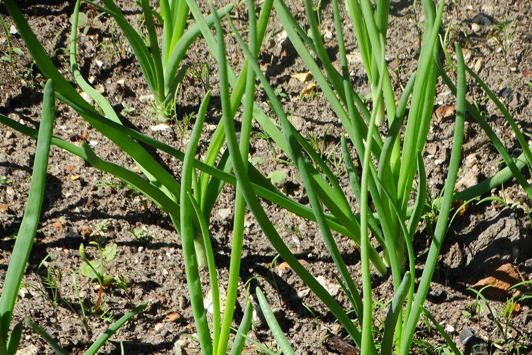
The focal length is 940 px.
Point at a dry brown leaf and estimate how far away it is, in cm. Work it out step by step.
Location: (500, 282)
Edge pixels: (482, 292), (520, 272)
Apparent span = sqrt((520 - 482)^2 + (292 - 272)^2) = 43 px
Actual span ≈ 4.0 cm
Depth = focal length * actual span / apparent span = 940 * 4.0 / 43 = 87.4 cm
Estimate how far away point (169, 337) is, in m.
0.85
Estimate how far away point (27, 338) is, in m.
0.84
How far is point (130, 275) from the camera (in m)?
0.89
